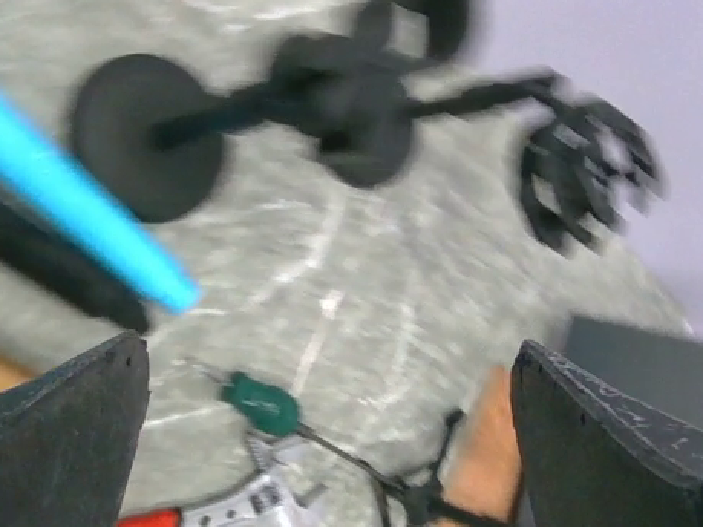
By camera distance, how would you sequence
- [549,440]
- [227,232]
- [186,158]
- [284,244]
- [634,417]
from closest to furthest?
[634,417], [549,440], [186,158], [227,232], [284,244]

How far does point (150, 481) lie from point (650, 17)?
0.520 metres

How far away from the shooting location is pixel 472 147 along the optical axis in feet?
2.142

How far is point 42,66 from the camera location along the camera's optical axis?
40.0 centimetres

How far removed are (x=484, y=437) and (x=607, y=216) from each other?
32.7 centimetres

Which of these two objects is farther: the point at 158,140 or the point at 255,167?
the point at 255,167

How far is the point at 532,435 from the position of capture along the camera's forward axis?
0.131 metres

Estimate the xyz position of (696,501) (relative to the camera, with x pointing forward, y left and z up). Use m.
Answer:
(0.068, -0.036, -0.025)

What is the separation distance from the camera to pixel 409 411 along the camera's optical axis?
1.965ft

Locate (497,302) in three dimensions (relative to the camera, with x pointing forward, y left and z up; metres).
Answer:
(0.678, -0.149, -0.040)

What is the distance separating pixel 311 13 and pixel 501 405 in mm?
412

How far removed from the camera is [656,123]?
0.635m

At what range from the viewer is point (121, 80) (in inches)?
16.32

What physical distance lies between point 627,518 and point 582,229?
34.4cm

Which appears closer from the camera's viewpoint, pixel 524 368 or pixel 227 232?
pixel 524 368

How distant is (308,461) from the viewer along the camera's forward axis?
0.527 meters

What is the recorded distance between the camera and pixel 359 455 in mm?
562

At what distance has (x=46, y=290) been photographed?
1.272 ft

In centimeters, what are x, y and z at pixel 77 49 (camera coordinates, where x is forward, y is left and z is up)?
(41.3, 17.1, 13.3)

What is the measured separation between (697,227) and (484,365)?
1.043 feet

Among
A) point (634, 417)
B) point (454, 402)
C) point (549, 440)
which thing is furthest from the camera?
point (454, 402)

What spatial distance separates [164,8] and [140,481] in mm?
319

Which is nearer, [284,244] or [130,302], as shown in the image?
[130,302]
